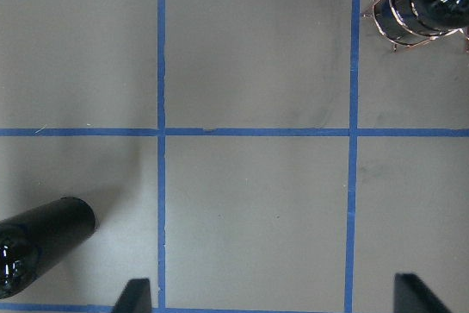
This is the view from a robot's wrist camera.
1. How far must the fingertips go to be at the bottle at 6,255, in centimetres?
about 31.6 centimetres
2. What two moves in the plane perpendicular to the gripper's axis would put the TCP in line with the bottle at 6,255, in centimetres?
left by 23.0 centimetres and down by 7.1 centimetres
